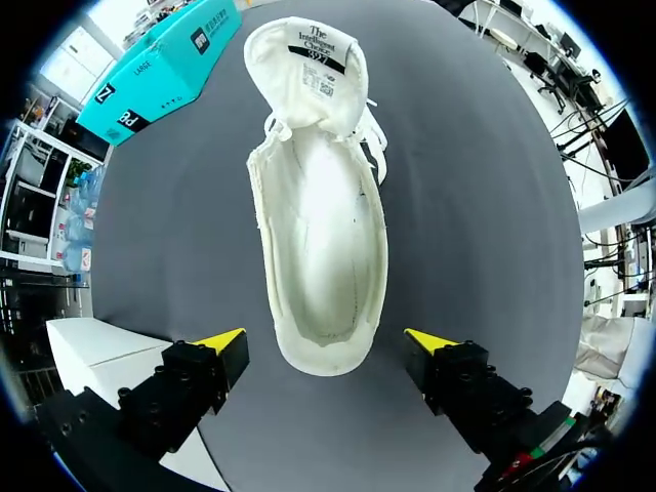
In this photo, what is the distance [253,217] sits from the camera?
0.22 metres

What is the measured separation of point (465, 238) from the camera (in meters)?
0.20

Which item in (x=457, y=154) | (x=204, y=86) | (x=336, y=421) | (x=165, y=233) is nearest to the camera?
(x=336, y=421)

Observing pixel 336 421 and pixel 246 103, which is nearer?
pixel 336 421

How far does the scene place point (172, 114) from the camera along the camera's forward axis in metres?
0.27

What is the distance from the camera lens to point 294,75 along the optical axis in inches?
3.94

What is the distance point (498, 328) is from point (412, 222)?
0.549 feet

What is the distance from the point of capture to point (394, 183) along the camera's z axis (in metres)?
0.21

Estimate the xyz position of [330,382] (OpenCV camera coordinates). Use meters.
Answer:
(0.005, 0.136, 0.194)

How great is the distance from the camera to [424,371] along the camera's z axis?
8.0cm

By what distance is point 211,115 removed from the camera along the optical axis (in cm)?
25.0

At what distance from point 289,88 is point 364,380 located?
25.7cm

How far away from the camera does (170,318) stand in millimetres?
218

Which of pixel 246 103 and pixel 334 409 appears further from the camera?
pixel 246 103

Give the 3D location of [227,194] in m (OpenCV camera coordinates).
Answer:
(-0.115, -0.067, 0.228)

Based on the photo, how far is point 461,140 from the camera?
0.21 metres

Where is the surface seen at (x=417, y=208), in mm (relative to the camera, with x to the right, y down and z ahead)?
(94, -44, 206)

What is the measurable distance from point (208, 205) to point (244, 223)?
0.193 feet

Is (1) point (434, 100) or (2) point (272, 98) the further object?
(1) point (434, 100)

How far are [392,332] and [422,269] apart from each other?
70 mm

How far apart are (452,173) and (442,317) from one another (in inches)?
6.29

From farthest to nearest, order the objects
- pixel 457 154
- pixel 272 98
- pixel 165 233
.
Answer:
pixel 165 233
pixel 457 154
pixel 272 98

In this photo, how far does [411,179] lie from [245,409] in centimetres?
32.8
